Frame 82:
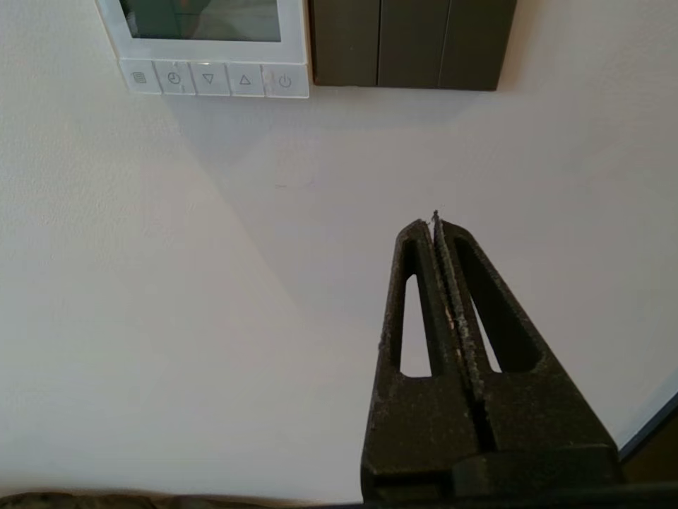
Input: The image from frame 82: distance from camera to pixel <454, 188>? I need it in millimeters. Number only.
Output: 278
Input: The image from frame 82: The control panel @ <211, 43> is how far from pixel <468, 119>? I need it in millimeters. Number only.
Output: 136
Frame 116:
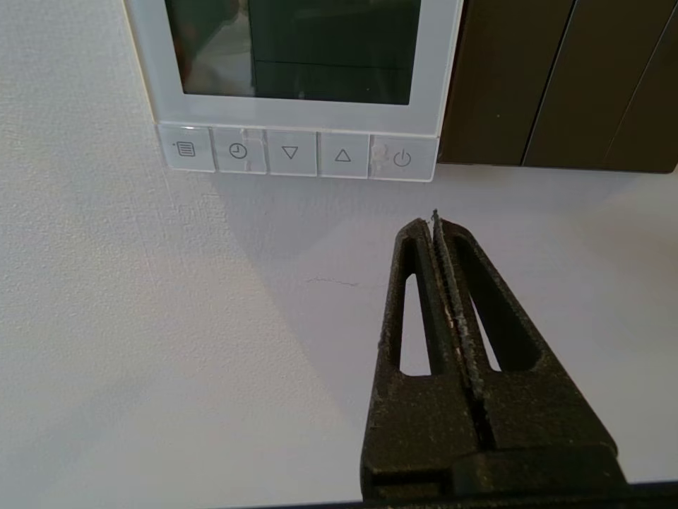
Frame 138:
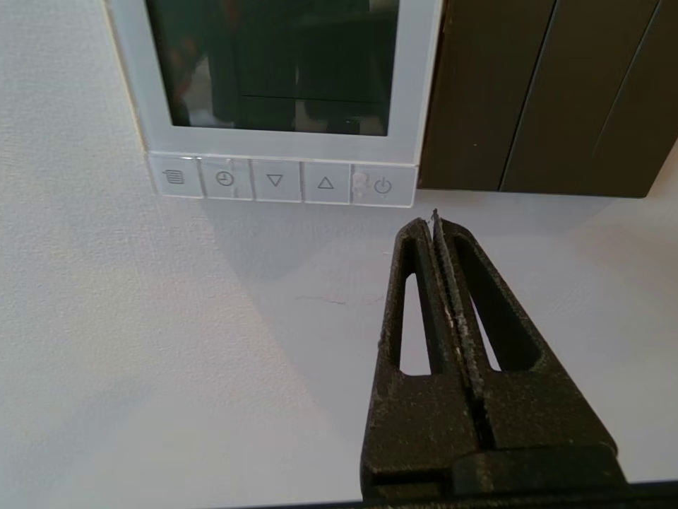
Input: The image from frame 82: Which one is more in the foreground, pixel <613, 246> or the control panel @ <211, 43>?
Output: control panel @ <211, 43>
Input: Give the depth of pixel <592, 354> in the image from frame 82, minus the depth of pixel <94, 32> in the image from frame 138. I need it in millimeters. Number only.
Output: 240
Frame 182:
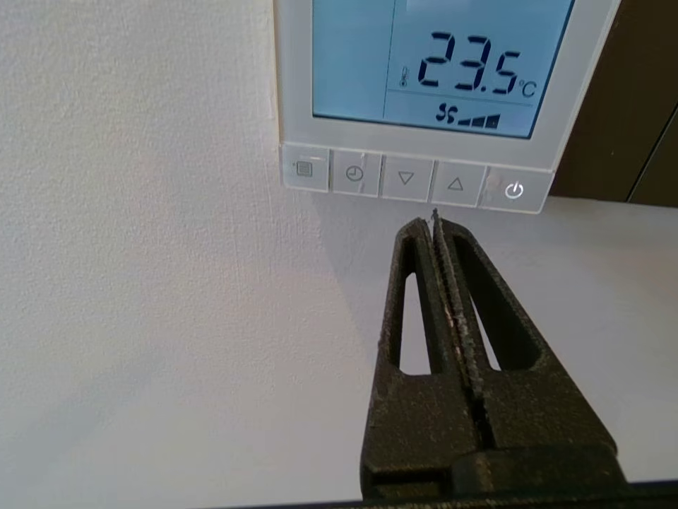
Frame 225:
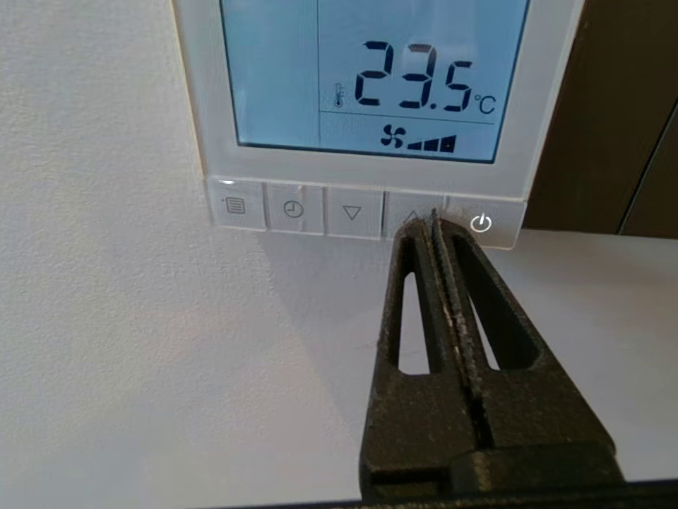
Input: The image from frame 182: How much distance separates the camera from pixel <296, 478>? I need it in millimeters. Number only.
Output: 320
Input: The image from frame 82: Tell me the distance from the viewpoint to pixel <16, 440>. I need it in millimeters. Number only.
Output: 534
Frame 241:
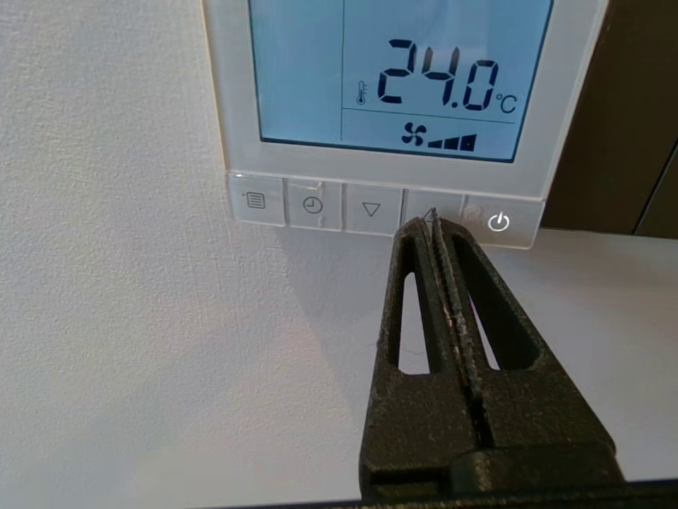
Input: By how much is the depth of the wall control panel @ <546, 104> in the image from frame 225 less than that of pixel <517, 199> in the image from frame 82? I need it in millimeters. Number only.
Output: 180
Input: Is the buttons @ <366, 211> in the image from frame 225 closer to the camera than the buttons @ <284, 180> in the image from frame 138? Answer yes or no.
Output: yes
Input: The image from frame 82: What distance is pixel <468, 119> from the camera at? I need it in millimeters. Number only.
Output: 246
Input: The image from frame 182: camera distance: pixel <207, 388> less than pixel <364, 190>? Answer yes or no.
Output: no
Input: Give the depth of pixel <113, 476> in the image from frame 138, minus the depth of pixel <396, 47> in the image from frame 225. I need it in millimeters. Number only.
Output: 219
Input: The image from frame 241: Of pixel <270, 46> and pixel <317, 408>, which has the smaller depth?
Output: pixel <270, 46>
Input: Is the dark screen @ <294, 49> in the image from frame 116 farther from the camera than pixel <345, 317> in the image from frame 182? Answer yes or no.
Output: no
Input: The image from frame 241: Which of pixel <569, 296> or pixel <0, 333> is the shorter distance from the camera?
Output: pixel <569, 296>
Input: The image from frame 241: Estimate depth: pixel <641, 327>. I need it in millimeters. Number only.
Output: 173
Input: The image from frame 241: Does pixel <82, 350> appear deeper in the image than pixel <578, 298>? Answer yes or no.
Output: yes
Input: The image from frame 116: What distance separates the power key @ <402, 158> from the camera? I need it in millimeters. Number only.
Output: 139
